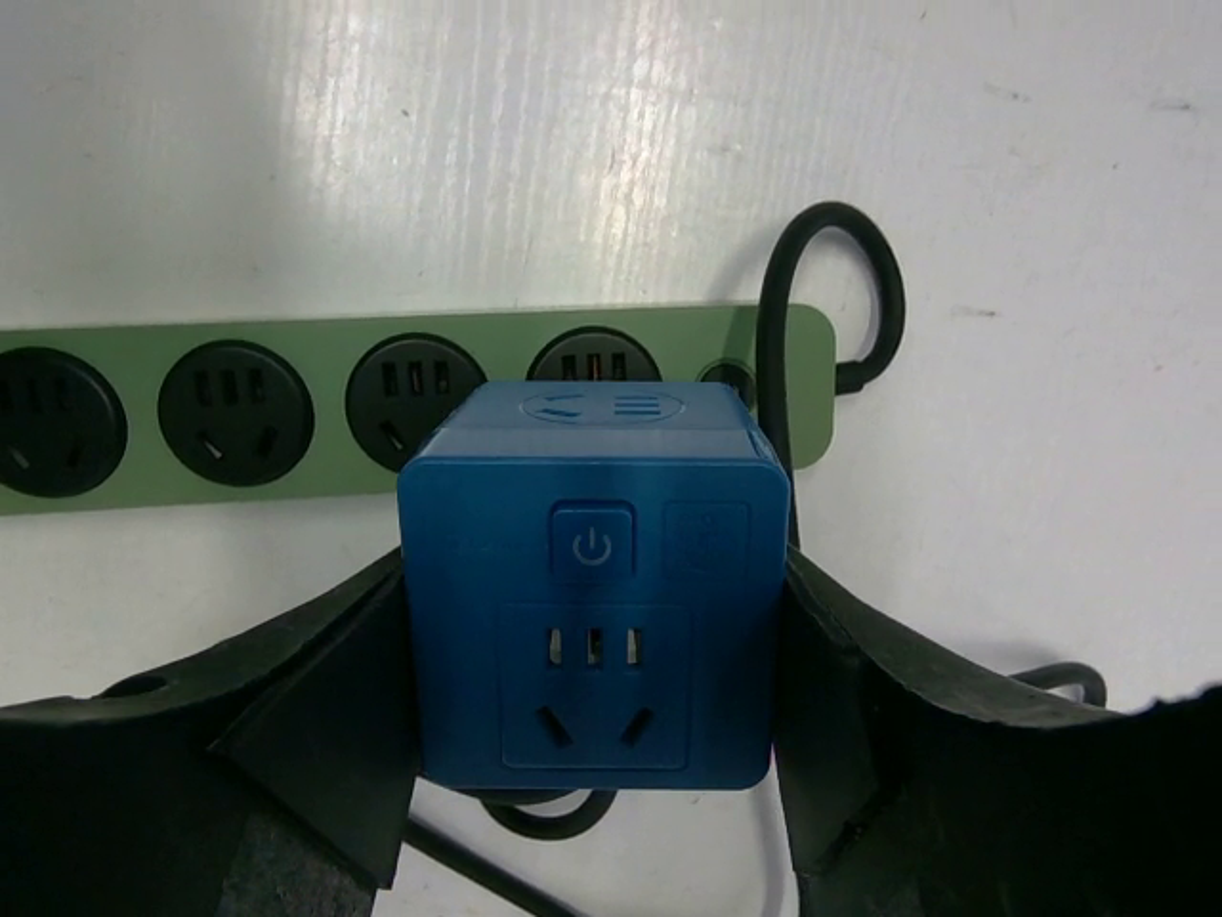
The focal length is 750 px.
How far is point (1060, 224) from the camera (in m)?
0.23
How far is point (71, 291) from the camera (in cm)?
20.1
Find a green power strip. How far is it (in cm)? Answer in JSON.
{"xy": [287, 409], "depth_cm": 18.6}
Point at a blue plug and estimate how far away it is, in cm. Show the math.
Pixel: (592, 612)
Edge pixels: (407, 585), (781, 585)
Span in the image = 781 - 407 = 374 px
Physical span ~ 5.7 cm
Depth = focal length * physical span / span in the image = 750 * 5.7 / 374 = 11.4 cm
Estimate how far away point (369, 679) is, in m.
0.10
